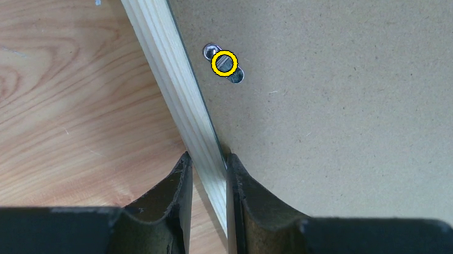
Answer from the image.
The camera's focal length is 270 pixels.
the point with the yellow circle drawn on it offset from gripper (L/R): right: 0.7 cm
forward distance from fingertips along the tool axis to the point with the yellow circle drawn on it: 2.4 cm
